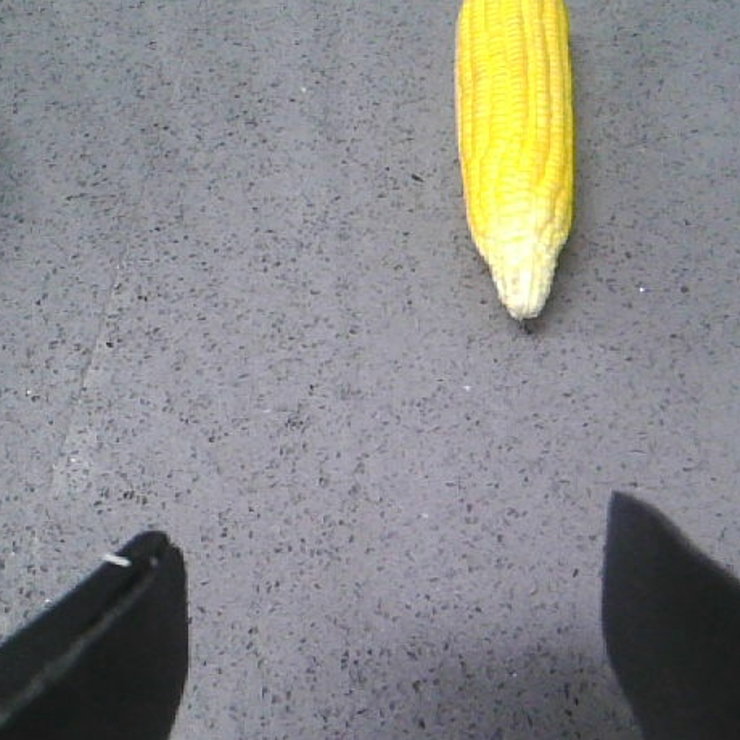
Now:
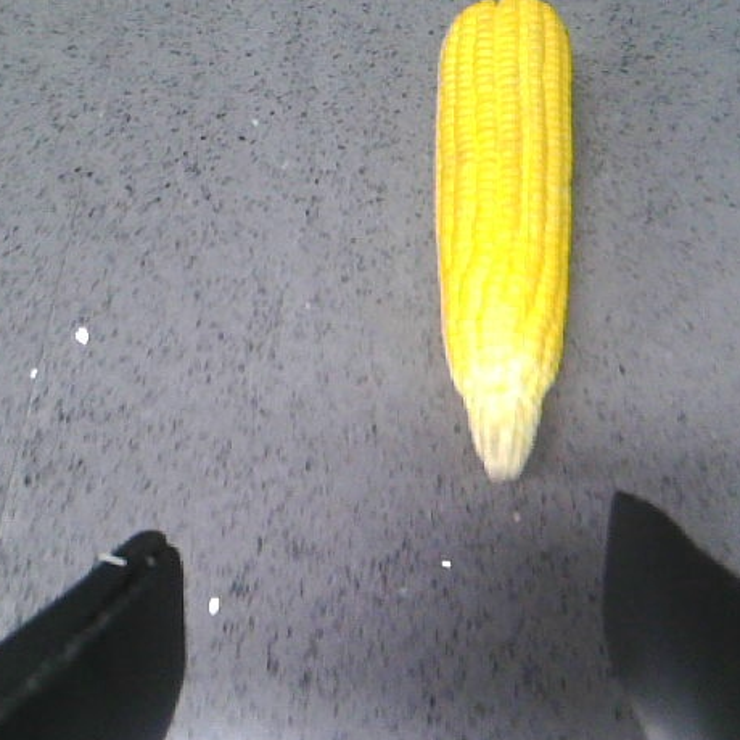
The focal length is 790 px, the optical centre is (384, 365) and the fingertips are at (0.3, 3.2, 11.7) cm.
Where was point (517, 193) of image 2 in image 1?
[525, 94]
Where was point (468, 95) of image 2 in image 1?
[481, 35]
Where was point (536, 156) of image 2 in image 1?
[540, 70]
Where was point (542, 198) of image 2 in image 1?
[547, 99]
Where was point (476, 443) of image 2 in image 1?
[499, 288]
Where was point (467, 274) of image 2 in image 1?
[485, 156]
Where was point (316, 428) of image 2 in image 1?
[358, 303]
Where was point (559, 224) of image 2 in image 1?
[562, 121]
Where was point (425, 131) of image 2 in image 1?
[447, 90]
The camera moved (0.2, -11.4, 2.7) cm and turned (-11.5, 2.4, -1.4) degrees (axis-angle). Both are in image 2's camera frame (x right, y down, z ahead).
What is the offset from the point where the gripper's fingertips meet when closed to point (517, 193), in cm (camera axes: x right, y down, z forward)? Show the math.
In image 1: (525, 94)
Lens distortion: small
Corrected for the turn = (525, 94) rotated by (11.5, -2.4, 1.4) degrees = (512, -93)
Disparity in y = -93 − 193 = -286 px
Pixels from centre = -93 − 365 = -458 px
Depth = (focal length × move down − pixels from centre × move ahead) / disparity = (790 × (-11.4) − (-458) × 2.7) / (-286) = (-9006 − (-1236.6)) / (-286) = -7769.4 / (-286) = 27.2 cm
Right of the camera = (x − centre x) × depth / focal length = (517 − 384) × 27.2 / 790 = 4.6 cm
Down from the camera = (y − centre y) × depth / focal length = (193 − 365) × 27.2 / 790 = -5.9 cm
From the fingertips = (right, down, depth) − fingertips = (4.6, -5.9, 27.2) − (0.3, 3.2, 11.7) = (4.3, -9.1, 15.5) cm
Would the fingertips close on that exact spot? no
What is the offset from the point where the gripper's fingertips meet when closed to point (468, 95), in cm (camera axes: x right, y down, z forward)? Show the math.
In image 1: (481, 35)
Lens distortion: small
Corrected for the turn = (481, 35) rotated by (11.5, -2.4, 1.4) degrees = (468, -167)
Disparity in y = -167 − 95 = -262 px
Pixels from centre = -167 − 365 = -532 px
Depth = (focal length × move down − pixels from centre × move ahead) / disparity = (790 × (-11.4) − (-532) × 2.7) / (-262) = (-9006 − (-1436.4)) / (-262) = -7569.6 / (-262) = 28.9 cm
Right of the camera = (x − centre x) × depth / focal length = (468 − 384) × 28.9 / 790 = 3.1 cm
Down from the camera = (y − centre y) × depth / focal length = (95 − 365) × 28.9 / 790 = -9.9 cm
From the fingertips = (right, down, depth) − fingertips = (3.1, -9.9, 28.9) − (0.3, 3.2, 11.7) = (2.8, -13.1, 17.2) cm
Would the fingertips close on that exact spot? no
